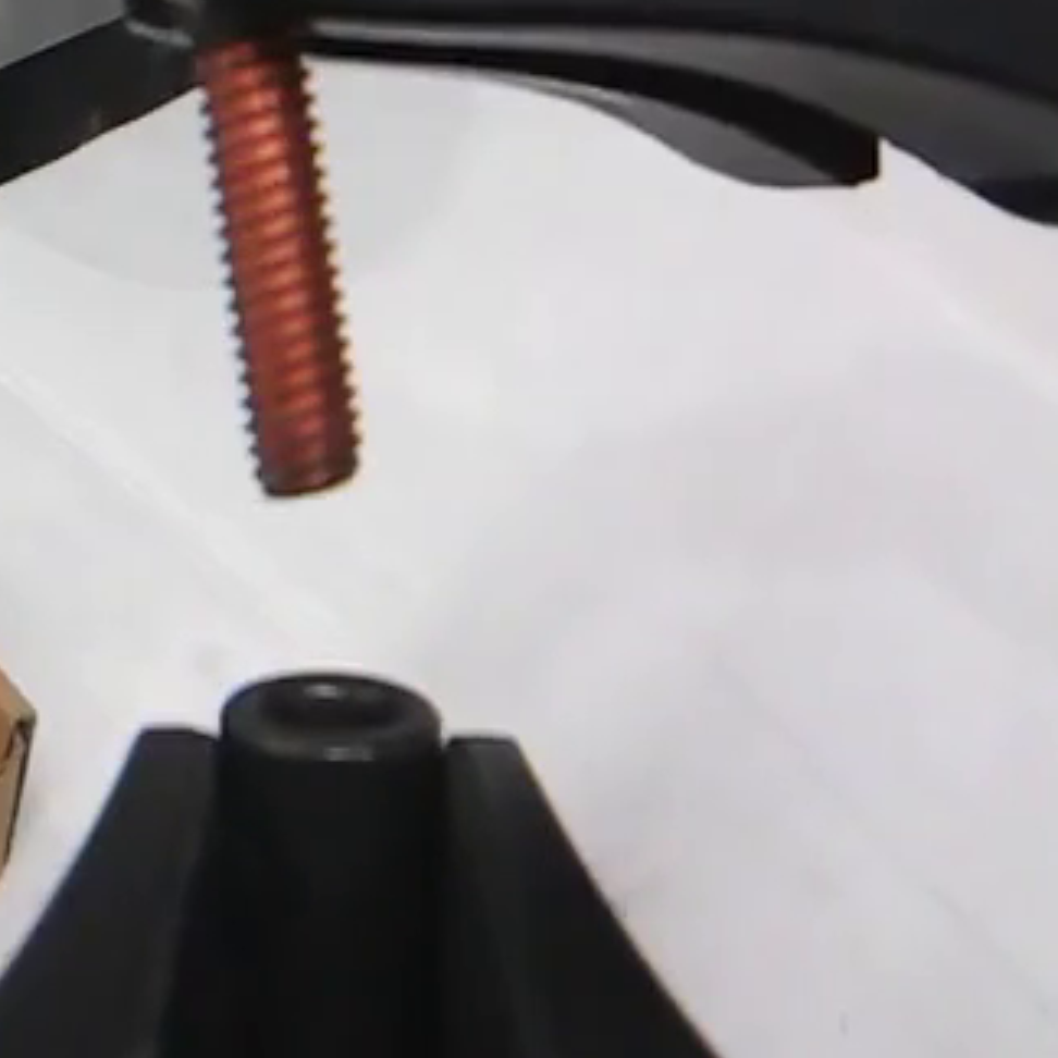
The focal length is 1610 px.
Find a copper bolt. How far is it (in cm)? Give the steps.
Position in the image: (262, 128)
Edge pixels: (247, 39), (314, 491)
Span in pixels = √((314 - 247)² + (491 - 39)²) = 457 px
Real span ≈ 3.4 cm
Depth = focal length · real span / span in pixels = 1610 · 3.4 / 457 = 12.0 cm
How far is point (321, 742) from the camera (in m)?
0.103
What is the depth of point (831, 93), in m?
0.121
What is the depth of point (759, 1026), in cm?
36.9
